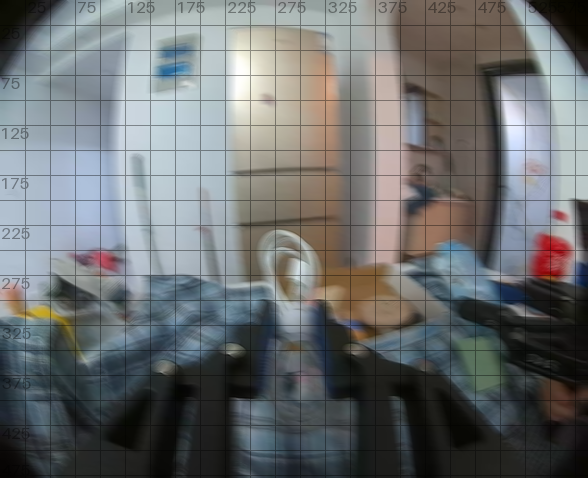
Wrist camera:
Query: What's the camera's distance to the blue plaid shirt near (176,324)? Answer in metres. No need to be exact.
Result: About 0.29 m.
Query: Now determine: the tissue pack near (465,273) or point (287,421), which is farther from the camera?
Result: The tissue pack near (465,273), it's more distant.
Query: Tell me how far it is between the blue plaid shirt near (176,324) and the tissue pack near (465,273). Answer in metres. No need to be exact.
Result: My estimate is 0.36 m.
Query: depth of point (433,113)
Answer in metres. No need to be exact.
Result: It's roughly 1.54 m from the lens.
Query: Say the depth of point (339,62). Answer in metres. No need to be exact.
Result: Roughly 1.26 m.
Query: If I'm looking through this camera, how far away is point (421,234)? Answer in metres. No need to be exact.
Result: It's roughly 1.39 m from the lens.
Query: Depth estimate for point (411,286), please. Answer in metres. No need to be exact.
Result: Close to 0.35 m.
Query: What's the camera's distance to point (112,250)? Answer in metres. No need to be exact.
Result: Estimated at 2.51 m.
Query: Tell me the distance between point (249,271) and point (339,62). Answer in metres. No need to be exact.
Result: Somewhere around 1.64 m.
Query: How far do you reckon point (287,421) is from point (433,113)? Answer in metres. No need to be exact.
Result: Approximately 2.38 m.
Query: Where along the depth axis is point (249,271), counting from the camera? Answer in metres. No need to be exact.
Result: 1.13 m.
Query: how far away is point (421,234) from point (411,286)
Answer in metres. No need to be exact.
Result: Straight line: 1.25 m.
